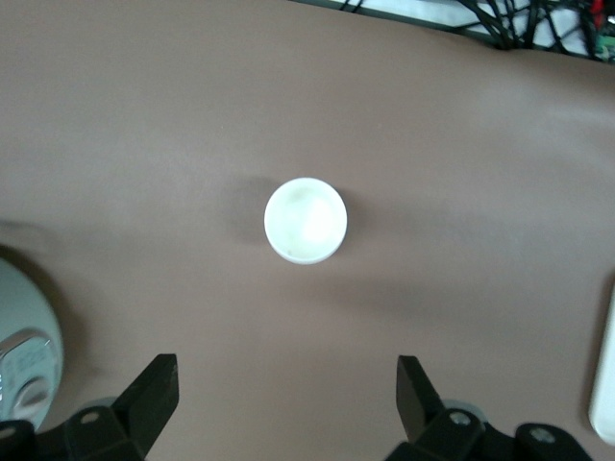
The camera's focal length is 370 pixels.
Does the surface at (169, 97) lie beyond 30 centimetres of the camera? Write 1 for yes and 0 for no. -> 1
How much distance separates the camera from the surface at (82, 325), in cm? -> 42.7
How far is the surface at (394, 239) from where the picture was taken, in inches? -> 17.1
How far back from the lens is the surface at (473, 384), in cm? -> 45.7
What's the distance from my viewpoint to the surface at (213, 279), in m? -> 0.430
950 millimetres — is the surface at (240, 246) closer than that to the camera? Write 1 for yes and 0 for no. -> 1
